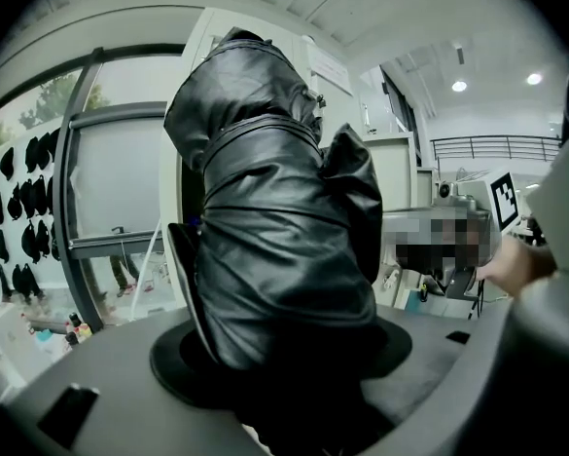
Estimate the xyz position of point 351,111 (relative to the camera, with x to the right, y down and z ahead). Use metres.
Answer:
(0.251, -0.436, 0.435)

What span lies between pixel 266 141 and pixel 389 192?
240 mm

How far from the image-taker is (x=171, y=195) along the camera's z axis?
220 millimetres

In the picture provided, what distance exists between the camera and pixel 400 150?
202mm

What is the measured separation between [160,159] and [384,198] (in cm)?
40.7

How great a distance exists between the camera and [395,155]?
8.27 inches

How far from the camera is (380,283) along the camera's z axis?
249 millimetres

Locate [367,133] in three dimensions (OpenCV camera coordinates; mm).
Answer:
(340, -387, 495)

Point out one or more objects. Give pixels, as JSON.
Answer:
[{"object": "umbrella", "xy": [270, 240]}]

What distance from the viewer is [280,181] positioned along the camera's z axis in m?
0.09

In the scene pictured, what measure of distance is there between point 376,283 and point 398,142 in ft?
0.88

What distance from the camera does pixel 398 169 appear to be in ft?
0.69

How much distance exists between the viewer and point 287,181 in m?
0.09

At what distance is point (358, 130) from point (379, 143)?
0.34 meters

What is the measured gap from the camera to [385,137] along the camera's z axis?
0.21m
